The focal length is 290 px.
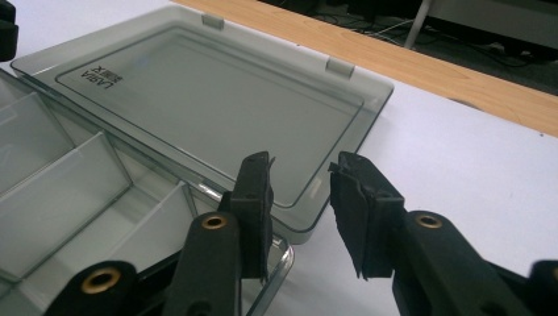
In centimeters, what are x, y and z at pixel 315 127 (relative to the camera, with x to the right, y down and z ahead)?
(2.4, -2.0, 19.0)

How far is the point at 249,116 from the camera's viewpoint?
0.630ft

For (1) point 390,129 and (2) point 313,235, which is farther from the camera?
(1) point 390,129

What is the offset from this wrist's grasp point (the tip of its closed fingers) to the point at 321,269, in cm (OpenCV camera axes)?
(1.2, 4.6, 2.2)

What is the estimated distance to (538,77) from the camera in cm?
145.5

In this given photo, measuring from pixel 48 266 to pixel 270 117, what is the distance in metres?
0.140

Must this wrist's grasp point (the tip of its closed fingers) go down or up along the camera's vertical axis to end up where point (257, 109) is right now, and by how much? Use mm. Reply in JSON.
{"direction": "up", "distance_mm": 40}

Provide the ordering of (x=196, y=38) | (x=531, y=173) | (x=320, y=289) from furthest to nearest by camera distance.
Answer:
(x=196, y=38), (x=531, y=173), (x=320, y=289)

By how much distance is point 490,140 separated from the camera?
197 mm

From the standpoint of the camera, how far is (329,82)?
221mm

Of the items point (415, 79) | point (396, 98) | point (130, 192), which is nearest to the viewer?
point (130, 192)

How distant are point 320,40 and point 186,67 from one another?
157 mm

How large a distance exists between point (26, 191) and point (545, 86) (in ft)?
6.418

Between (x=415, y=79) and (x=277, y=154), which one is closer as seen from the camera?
(x=277, y=154)

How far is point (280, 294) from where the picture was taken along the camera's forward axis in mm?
127

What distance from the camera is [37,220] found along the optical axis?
117mm

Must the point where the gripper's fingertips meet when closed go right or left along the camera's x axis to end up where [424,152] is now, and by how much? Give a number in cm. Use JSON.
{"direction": "right", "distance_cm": 8.6}

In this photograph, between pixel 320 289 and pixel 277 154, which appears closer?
pixel 320 289

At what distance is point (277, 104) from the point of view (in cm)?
20.3

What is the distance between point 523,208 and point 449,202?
0.139ft

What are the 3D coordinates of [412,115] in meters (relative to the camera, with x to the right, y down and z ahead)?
(0.098, -0.031, 0.209)

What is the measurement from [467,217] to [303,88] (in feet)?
0.441

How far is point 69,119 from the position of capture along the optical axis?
14.3cm

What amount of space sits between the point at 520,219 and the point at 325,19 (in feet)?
5.976

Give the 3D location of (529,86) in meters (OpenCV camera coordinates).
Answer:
(1.239, -0.354, 1.400)

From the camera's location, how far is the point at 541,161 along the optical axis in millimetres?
187

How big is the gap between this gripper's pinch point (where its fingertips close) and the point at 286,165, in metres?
0.053
